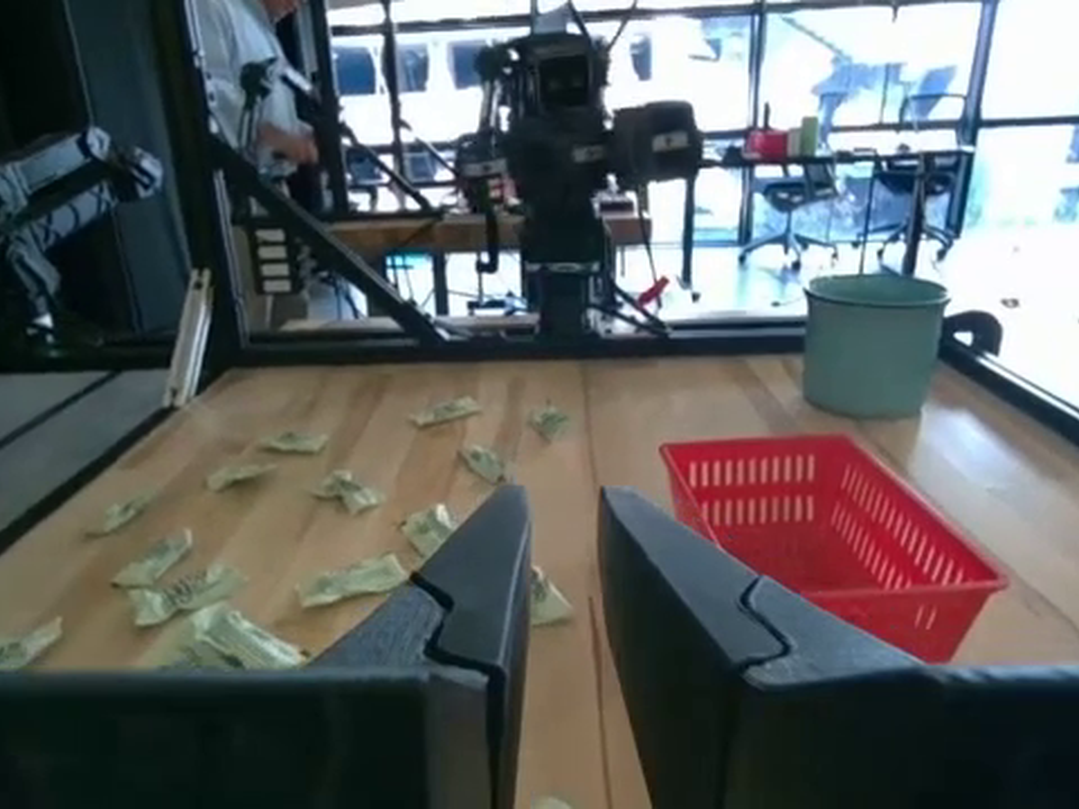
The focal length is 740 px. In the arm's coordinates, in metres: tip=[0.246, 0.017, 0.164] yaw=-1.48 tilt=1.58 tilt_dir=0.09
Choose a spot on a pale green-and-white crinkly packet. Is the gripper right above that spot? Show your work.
Pale green-and-white crinkly packet: pixel (369, 576)
Spot straight below the gripper: below the image
Error right in the image ≈ -0.102 m
Error up in the image ≈ 0.252 m
Image right, in the arm's axes = (cos(yaw), sin(yaw)) = (cos(-1.48), sin(-1.48)) = (0.091, -0.996)
Image up, in the arm's axes = (-sin(yaw), cos(yaw)) = (0.996, 0.091)
Move = error right · image right + error up · image up = -0.102 · (0.091, -0.996) + 0.252 · (0.996, 0.091) = (0.242, 0.125) m
Goal = tip + move = (0.246, 0.017) + (0.242, 0.125) = (0.488, 0.142) m
Length of the move = √(0.242² + 0.125²) = 0.272 m
Lined up (within 0.02 m)? 0.272 ≥ 0.02, so no
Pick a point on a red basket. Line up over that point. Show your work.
Red basket: pixel (794, 502)
Spot straight below the gripper: below the image
Error right in the image ≈ 0.145 m
Error up in the image ≈ 0.289 m
Image right, in the arm's axes = (cos(yaw), sin(yaw)) = (cos(-1.48), sin(-1.48)) = (0.091, -0.996)
Image up, in the arm's axes = (-sin(yaw), cos(yaw)) = (0.996, 0.091)
Move = error right · image right + error up · image up = 0.145 · (0.091, -0.996) + 0.289 · (0.996, 0.091) = (0.301, -0.118) m
Goal = tip + move = (0.246, 0.017) + (0.301, -0.118) = (0.547, -0.101) m
Length of the move = √(0.301² + (-0.118)²) = 0.323 m
Lined up already (within 0.02 m)? 0.323 ≥ 0.02, so no
